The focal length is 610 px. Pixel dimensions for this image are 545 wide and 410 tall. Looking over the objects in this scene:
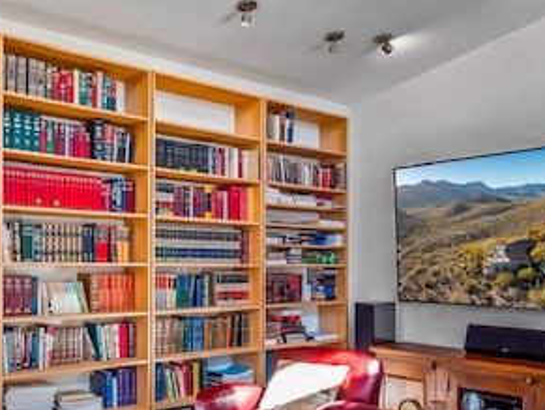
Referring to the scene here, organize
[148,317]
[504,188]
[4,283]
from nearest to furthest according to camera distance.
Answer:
1. [4,283]
2. [148,317]
3. [504,188]

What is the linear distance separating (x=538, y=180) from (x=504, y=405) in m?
1.44

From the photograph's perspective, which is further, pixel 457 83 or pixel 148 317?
pixel 457 83

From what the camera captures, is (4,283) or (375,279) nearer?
(4,283)

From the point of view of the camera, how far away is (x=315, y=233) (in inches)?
200

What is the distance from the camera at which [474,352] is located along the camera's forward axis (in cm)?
423

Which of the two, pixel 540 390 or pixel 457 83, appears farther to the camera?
pixel 457 83

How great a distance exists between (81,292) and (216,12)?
1.81m

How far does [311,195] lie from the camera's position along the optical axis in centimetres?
515

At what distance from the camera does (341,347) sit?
5.02 m

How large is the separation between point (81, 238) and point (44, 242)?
0.24 meters

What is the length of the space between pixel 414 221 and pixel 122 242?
7.40ft

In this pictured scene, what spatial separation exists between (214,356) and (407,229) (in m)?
1.77

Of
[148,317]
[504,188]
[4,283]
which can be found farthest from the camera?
[504,188]

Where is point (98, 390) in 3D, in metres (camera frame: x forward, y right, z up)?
(3.56, -1.07, -1.14)

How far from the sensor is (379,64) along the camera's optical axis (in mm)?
4783

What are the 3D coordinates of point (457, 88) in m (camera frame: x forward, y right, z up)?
(4.89, 1.32, 0.82)

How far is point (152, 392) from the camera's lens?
3694 millimetres

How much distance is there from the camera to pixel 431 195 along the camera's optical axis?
15.6 ft

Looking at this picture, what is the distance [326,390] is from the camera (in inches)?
128

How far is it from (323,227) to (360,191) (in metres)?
0.57

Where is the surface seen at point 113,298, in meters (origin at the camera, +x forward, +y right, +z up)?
(3.65, -0.99, -0.58)

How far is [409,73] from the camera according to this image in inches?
198
